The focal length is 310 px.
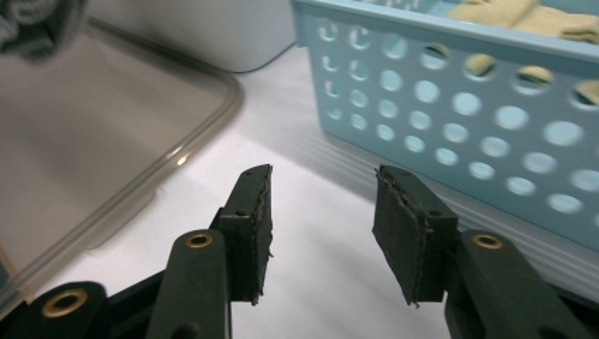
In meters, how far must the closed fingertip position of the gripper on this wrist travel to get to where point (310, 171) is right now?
0.056

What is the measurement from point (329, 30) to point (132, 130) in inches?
6.00

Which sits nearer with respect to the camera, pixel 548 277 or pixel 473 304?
pixel 473 304

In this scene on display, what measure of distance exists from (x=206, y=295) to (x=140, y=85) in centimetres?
23.3

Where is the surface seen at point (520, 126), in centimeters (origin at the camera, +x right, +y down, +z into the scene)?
(7.6, -1.5, 10.5)

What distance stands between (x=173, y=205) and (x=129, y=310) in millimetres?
110

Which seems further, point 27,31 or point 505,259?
point 27,31

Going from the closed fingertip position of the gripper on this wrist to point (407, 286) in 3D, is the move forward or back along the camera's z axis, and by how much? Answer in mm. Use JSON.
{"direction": "back", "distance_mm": 35}

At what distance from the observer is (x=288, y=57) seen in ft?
0.793

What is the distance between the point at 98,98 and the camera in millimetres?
236

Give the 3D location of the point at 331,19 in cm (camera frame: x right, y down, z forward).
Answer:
(1.3, -5.9, 12.0)

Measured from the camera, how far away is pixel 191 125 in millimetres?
202

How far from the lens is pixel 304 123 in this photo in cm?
19.2

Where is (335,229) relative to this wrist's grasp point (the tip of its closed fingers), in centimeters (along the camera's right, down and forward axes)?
(0.9, 2.2, 3.2)

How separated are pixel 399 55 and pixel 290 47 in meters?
0.155

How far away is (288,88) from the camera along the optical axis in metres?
0.217

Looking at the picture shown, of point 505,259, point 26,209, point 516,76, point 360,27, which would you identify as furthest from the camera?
point 26,209

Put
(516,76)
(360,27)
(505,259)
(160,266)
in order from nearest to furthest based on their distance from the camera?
(505,259) → (516,76) → (360,27) → (160,266)

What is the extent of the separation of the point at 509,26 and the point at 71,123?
31.5 centimetres

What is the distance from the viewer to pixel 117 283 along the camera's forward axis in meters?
0.141

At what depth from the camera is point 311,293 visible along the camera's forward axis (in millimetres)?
128

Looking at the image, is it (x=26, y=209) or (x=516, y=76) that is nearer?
(x=516, y=76)

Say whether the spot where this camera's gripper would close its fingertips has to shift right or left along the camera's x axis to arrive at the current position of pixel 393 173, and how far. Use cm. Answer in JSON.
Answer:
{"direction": "right", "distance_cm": 2.0}

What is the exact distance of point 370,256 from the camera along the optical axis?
13.5 centimetres

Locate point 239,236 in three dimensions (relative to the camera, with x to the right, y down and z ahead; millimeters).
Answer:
(-14, 15, 71)

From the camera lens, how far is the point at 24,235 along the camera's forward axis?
0.163 metres

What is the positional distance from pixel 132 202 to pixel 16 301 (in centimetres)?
6.3
